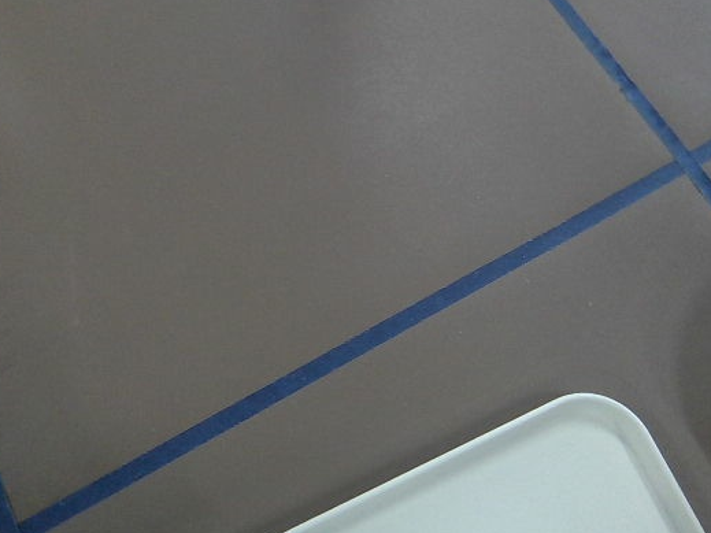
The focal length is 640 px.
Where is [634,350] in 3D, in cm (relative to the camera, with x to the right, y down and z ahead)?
(14.5, 4.4, 33.1)

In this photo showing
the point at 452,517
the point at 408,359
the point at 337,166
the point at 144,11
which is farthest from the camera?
the point at 144,11

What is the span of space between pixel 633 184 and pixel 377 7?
0.183 metres

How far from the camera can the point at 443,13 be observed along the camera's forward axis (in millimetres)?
390

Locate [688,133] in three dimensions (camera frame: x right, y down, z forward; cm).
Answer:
(19.2, -7.7, 37.0)

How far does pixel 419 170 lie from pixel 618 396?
0.159 m

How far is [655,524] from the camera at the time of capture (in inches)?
11.97

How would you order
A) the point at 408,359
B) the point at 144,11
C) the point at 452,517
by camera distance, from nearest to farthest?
the point at 452,517, the point at 408,359, the point at 144,11

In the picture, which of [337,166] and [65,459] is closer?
[65,459]

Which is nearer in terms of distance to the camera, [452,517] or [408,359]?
[452,517]

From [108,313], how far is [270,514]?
0.131 meters

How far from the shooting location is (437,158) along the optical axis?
14.20 inches

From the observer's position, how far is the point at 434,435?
0.315 metres

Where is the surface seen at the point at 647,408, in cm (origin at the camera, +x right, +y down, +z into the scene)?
(14.8, 7.2, 32.2)

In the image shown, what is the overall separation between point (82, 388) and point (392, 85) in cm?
23.6

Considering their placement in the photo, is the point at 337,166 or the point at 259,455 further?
the point at 337,166

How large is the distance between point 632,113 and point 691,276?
10.1 centimetres

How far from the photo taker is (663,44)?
38.8 cm

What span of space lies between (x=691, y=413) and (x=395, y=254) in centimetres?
17.1

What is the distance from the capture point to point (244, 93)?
0.369 metres

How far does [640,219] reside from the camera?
0.353 metres

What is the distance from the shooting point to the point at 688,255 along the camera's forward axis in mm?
348

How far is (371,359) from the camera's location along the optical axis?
326mm
